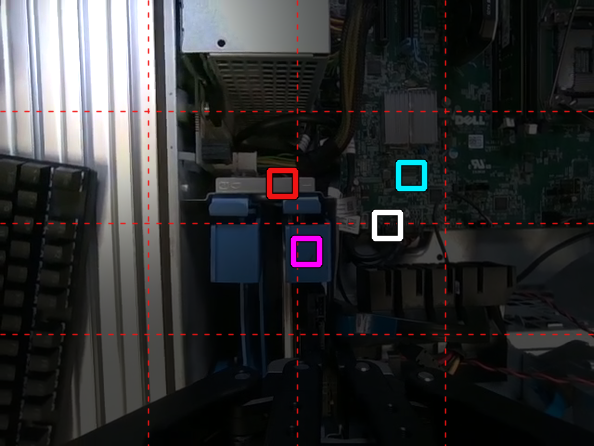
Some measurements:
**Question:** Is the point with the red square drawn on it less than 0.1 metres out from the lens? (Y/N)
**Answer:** N

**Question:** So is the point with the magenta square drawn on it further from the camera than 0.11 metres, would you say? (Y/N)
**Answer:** Y

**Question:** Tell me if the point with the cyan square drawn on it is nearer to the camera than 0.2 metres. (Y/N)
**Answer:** N

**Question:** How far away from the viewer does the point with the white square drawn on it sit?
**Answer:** 0.304 metres

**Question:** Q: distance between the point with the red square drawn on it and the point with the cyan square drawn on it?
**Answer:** 0.178 metres

